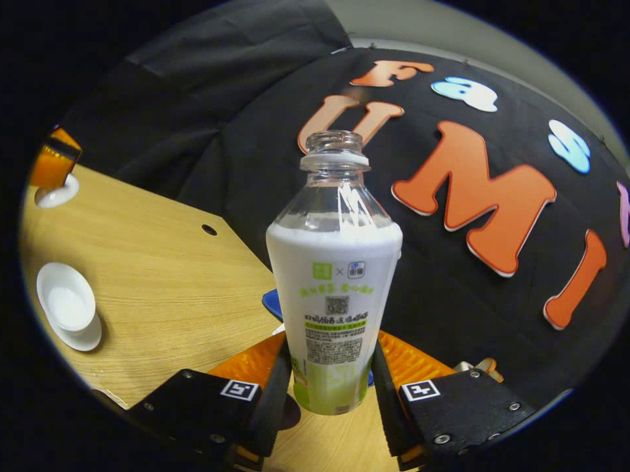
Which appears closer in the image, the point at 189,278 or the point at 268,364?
the point at 268,364

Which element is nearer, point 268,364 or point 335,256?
point 335,256

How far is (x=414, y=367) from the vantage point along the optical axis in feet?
0.266

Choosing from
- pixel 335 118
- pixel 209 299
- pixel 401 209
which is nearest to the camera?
pixel 209 299

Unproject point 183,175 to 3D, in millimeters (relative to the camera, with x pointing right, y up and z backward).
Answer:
(-536, 279, -699)

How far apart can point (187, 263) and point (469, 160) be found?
714 mm

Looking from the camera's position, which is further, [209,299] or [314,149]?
[209,299]

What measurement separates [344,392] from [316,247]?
0.115 metres

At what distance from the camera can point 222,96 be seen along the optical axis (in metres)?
0.611

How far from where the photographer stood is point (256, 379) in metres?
0.080

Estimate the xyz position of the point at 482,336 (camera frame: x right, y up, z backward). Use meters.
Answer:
(0.361, -0.249, -0.296)

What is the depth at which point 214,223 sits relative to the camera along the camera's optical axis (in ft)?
2.198

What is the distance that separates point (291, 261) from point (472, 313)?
453 mm

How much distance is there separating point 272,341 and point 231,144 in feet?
2.637

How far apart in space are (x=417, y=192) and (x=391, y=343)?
41.5 cm

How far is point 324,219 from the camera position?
0.268 ft

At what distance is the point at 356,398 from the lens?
107 millimetres

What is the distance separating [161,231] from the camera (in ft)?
1.421

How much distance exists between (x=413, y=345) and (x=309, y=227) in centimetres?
47.4

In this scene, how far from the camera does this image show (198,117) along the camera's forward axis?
60.8cm

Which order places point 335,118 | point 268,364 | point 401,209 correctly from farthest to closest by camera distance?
point 335,118 → point 401,209 → point 268,364

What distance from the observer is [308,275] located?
0.264 feet

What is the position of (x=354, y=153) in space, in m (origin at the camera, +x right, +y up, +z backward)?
(0.018, 0.043, -0.089)
